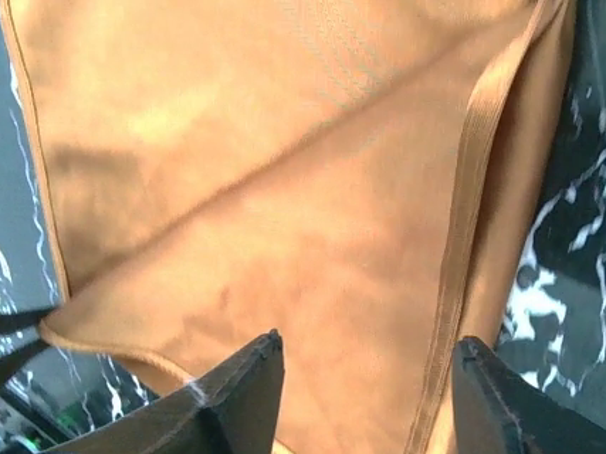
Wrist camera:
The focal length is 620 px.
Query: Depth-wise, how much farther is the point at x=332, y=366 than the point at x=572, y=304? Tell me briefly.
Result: It's 76 millimetres farther away.
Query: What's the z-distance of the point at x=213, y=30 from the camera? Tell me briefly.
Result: Roughly 214 millimetres.
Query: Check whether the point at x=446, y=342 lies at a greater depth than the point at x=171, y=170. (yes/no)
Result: no
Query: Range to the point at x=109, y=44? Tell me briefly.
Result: Depth: 253 millimetres.
